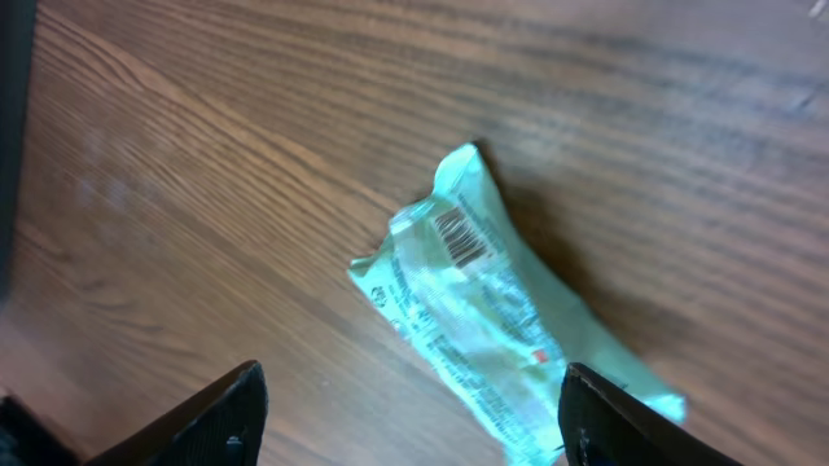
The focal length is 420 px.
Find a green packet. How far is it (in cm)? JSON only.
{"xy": [490, 317], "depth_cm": 15.7}
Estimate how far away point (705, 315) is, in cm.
16.2
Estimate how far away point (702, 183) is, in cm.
15.2
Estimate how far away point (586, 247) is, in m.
0.173
